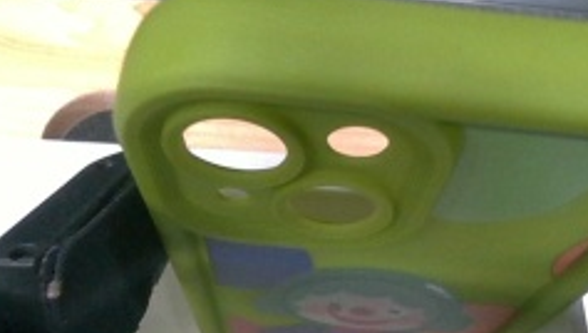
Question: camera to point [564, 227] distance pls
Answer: 70 mm.

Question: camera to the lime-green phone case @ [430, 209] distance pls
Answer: 70 mm.

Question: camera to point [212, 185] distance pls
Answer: 74 mm.

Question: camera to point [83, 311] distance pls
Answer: 74 mm.

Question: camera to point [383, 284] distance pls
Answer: 92 mm.

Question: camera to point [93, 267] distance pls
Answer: 75 mm.

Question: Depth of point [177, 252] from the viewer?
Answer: 91 mm.

